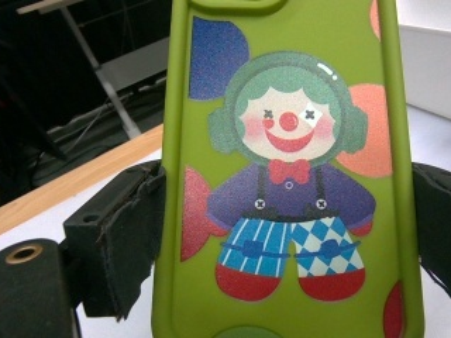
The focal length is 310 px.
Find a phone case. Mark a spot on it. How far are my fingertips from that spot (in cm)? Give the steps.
Where the fingertips would meet: pixel (281, 189), depth ≈ 11.4 cm
Phone case: pixel (286, 262), depth ≈ 7.9 cm
Forward = object depth - fingertip depth = 7.9 - 11.4 = -3.5 cm
Right of the fingertips ≈ -0.1 cm
Down from the fingertips ≈ 1.7 cm
Straight-line distance = √(forward² + right² + down²) = √((-3.5)² + (-0.1)² + 1.7²) = 3.9 cm
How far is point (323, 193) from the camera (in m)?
0.083
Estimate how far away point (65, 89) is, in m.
1.853
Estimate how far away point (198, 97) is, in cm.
8.8
